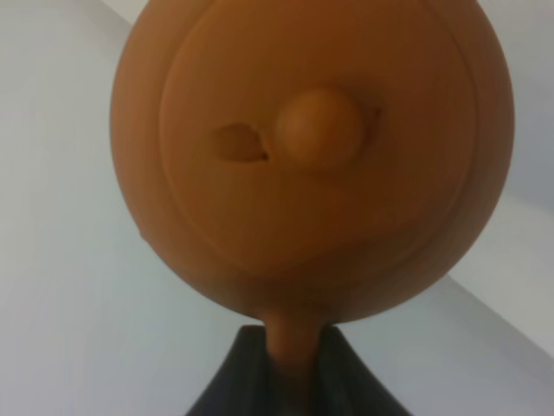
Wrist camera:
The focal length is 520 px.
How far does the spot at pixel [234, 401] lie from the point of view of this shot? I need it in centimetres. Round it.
9 cm

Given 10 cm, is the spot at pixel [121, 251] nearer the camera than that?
No

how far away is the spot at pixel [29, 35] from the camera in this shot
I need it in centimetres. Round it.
39 cm

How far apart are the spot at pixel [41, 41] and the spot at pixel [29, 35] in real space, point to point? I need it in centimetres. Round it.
1 cm

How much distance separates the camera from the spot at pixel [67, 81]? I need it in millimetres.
379 mm

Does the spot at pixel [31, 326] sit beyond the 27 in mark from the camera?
No

